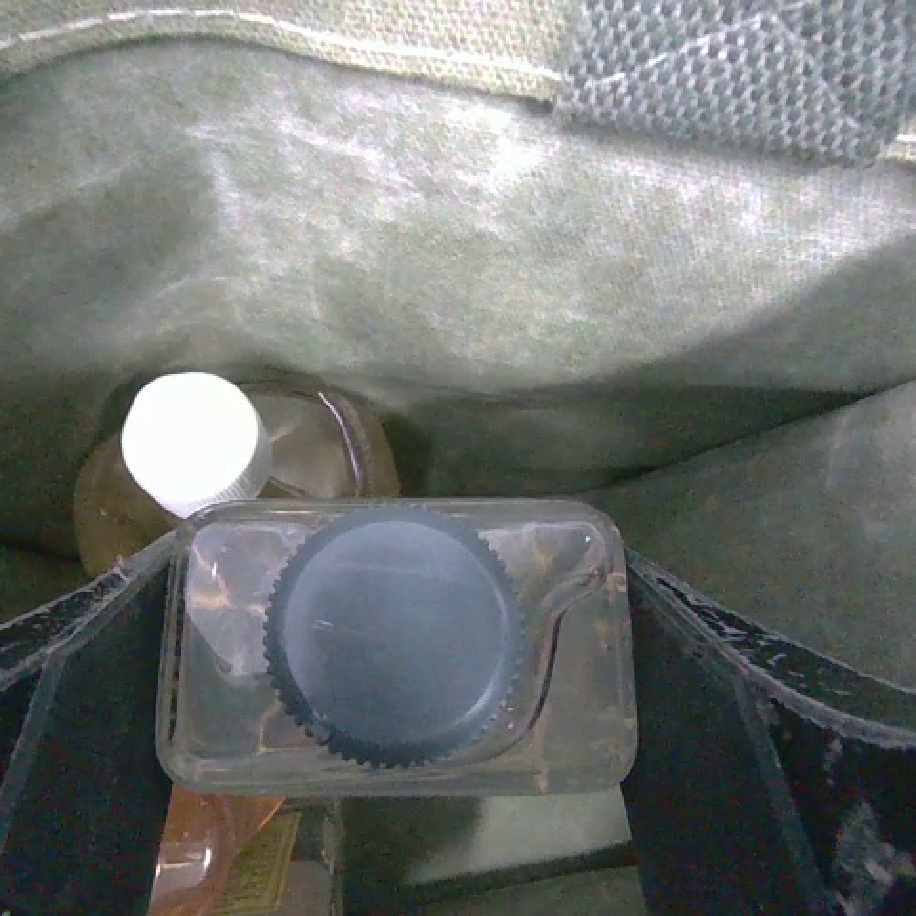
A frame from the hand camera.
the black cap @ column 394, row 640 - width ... 0.032 metres.
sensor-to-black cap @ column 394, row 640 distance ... 0.094 metres.
